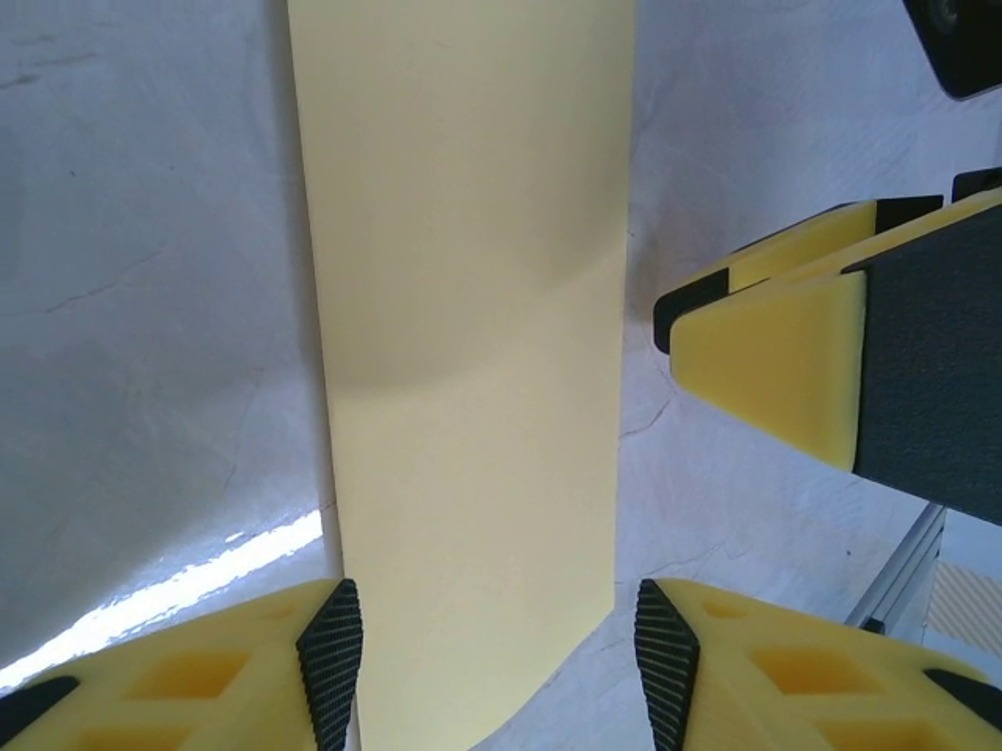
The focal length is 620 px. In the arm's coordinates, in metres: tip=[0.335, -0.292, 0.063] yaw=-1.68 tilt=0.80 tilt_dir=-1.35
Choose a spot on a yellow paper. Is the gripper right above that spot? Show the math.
Yellow paper: at (464, 124)
Where the gripper would land: (344, 520)
Error right in the picture ~ 0.031 m
Error up in the picture ~ 0.078 m
Picture right, in the arm's axes = (cos(yaw), sin(yaw)) = (cos(-1.68), sin(-1.68)) = (-0.109, -0.994)
Picture up, in the arm's axes = (-sin(yaw), cos(yaw)) = (0.994, -0.109)
Move = error right * picture right + error up * picture up = 0.031 * (-0.109, -0.994) + 0.078 * (0.994, -0.109) = (0.074, -0.039) m
New position = tip + move = (0.335, -0.292) + (0.074, -0.039) = (0.409, -0.331) m
Length of the move = sqrt(0.074**2 + (-0.039)**2) = 0.084 m
Lined up (within 0.02 m)? 0.084 >= 0.02, so no
